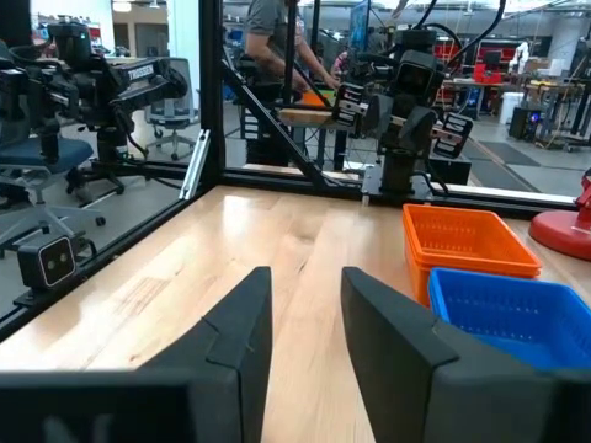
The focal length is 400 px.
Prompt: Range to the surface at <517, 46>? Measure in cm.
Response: roughly 441.1 centimetres

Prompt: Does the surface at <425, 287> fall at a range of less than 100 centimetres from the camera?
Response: yes

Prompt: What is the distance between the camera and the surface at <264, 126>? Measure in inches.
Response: roughly 31.5 inches

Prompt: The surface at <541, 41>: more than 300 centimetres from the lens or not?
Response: yes

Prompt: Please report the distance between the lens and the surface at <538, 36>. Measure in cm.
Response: roughly 434.2 centimetres

